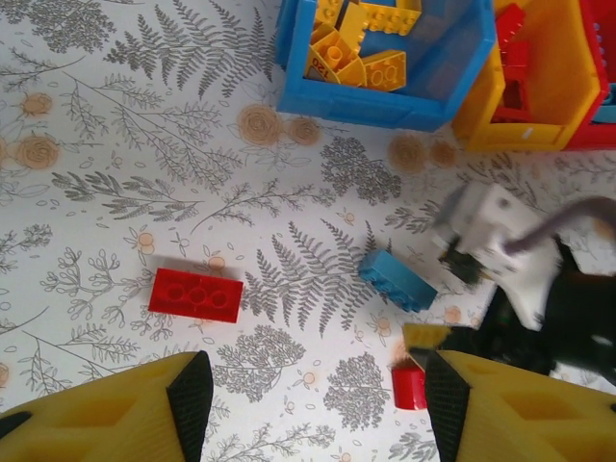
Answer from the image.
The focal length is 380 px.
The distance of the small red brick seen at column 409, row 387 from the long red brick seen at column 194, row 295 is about 19.4 centimetres.
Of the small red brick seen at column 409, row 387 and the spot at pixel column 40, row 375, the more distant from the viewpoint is the small red brick seen at column 409, row 387.
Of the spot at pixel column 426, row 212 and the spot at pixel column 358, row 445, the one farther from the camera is the spot at pixel column 426, row 212.
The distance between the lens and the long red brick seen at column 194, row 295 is 27.9 centimetres.
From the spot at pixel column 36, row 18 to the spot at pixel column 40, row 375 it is 27.9 centimetres.
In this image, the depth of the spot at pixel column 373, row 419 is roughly 31.9 centimetres.
